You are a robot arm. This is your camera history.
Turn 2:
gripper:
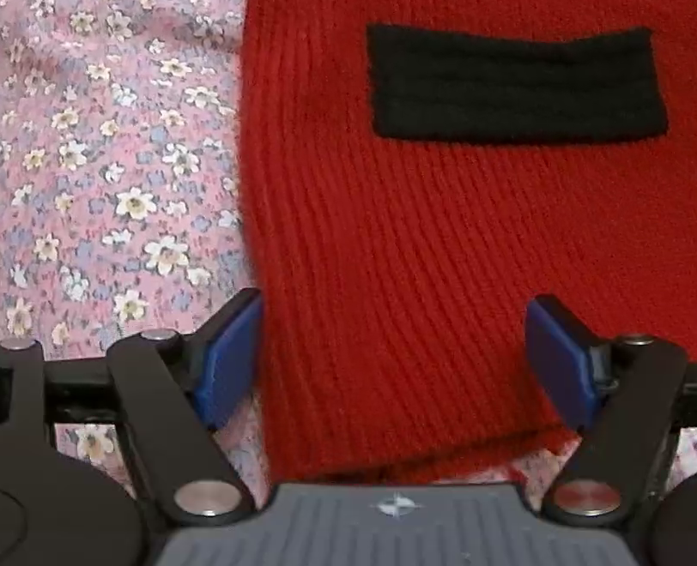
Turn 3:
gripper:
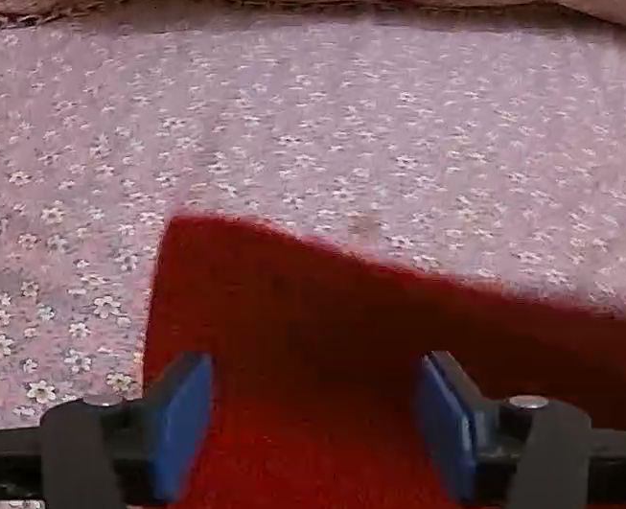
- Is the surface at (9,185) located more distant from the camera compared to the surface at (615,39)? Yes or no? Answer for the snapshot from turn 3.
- no
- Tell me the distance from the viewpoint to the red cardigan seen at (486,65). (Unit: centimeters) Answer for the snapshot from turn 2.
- The red cardigan seen at (486,65) has a depth from the camera of 22.4cm.
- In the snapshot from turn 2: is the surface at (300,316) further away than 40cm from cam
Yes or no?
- no
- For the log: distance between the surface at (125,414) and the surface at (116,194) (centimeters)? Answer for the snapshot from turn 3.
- Between the surface at (125,414) and the surface at (116,194), the distance is 28.7cm.
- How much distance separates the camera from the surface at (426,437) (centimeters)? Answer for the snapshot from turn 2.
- The estimated depth of the surface at (426,437) from the camera is 15.8cm.
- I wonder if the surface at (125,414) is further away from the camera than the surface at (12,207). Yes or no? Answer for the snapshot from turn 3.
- no
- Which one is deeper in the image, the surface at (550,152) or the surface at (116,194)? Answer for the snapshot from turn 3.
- Comparing the surface at (550,152) and the surface at (116,194), the more distant object is the surface at (550,152).
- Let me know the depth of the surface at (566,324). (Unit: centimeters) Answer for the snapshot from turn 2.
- Looking through the camera, the surface at (566,324) is about 12.6cm away.
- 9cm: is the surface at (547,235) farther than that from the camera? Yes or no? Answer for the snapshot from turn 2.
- yes
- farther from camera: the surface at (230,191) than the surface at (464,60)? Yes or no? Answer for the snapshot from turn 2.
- no
